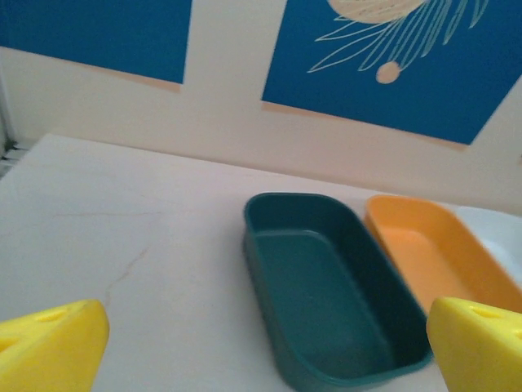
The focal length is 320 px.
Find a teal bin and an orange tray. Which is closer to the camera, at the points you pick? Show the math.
Teal bin: pixel (345, 322), depth ~ 37.4 cm
Orange tray: pixel (441, 260), depth ~ 49.9 cm
Depths: 37.4 < 49.9
Closer to the camera: teal bin
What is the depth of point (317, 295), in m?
0.395
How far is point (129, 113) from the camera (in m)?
0.511
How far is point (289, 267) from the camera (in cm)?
41.8
